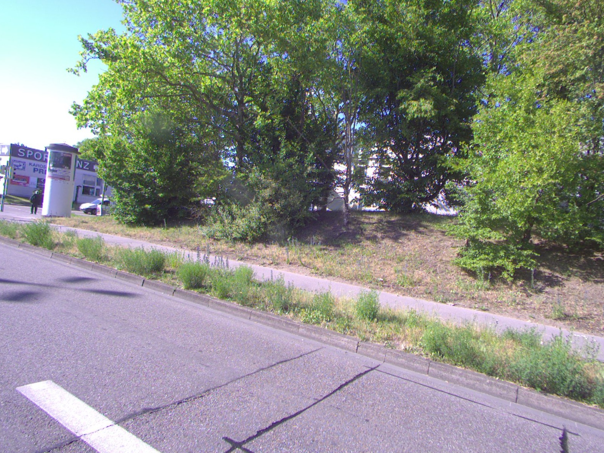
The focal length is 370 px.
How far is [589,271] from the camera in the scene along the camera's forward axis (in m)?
9.22

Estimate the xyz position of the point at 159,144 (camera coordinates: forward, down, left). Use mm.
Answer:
(17145, -3508, 6372)

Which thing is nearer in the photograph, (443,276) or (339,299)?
(339,299)

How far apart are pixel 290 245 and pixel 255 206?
1824mm

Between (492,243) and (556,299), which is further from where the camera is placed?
(492,243)

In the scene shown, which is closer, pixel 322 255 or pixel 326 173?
pixel 322 255

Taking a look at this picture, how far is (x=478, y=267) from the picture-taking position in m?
9.39

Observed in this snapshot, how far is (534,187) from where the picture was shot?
27.1 feet

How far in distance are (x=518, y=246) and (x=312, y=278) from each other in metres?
6.23

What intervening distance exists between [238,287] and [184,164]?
40.4 feet

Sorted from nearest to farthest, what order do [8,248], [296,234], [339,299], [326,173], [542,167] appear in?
[339,299] < [542,167] < [8,248] < [296,234] < [326,173]

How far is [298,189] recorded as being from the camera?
14.8 m

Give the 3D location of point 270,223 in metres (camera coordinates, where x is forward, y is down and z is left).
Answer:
(13.91, -0.10, 1.18)

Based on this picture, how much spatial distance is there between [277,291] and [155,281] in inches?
101

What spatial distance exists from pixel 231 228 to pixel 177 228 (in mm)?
3835

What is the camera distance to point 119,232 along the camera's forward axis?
16439 mm

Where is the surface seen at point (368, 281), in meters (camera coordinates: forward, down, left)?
(9.89, 1.41, -1.79)

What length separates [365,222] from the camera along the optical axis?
48.0 feet

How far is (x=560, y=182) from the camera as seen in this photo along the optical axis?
776cm

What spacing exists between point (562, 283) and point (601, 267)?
1.36 m

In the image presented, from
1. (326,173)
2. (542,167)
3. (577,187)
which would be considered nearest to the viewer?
(542,167)

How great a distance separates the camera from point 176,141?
19506 mm

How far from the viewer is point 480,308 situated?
319 inches
